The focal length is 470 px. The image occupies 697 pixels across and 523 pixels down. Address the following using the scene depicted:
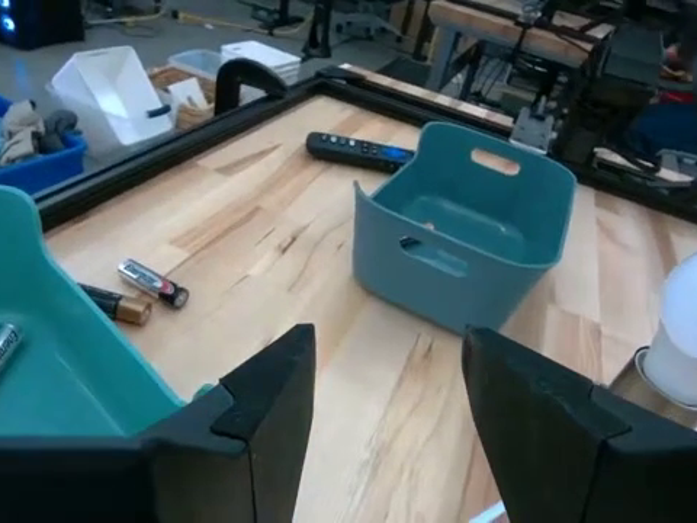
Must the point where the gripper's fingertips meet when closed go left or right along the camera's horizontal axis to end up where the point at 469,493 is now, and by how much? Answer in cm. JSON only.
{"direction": "right", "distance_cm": 5.3}

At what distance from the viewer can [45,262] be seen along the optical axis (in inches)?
9.74

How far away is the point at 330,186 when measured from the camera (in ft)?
1.564

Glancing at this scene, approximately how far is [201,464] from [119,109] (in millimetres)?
2162

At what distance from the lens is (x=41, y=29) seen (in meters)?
2.810

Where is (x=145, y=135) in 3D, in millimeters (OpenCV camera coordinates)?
(-823, -509, 1907)

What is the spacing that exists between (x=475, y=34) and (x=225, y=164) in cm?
159.2

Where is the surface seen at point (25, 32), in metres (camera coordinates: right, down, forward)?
(-1.895, -1.341, 2.745)

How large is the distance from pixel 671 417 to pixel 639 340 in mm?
175

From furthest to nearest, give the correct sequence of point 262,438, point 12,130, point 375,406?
point 12,130
point 375,406
point 262,438

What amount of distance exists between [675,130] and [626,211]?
6.253ft

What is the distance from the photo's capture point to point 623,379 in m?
0.238

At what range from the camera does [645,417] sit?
0.207 feet

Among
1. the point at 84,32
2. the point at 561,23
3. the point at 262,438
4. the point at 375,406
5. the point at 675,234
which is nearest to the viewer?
the point at 262,438

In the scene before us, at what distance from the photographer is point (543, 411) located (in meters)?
0.070

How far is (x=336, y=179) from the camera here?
1.608 ft

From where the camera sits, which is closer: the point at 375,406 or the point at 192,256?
the point at 375,406

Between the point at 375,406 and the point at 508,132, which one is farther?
the point at 508,132

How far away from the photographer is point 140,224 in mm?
368

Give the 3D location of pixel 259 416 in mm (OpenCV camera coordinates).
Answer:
(-12, 21, 65)

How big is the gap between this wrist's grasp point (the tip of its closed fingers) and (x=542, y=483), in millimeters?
45

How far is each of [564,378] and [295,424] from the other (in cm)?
4.6

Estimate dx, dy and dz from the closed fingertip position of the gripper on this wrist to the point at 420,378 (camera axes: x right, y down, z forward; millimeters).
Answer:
(36, 54, 190)

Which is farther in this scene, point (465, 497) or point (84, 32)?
point (84, 32)

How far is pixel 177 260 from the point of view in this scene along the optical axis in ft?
1.129

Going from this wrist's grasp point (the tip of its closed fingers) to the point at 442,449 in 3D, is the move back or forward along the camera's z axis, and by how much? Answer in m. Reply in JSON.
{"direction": "forward", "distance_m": 0.153}

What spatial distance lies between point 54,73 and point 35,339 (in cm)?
296.4
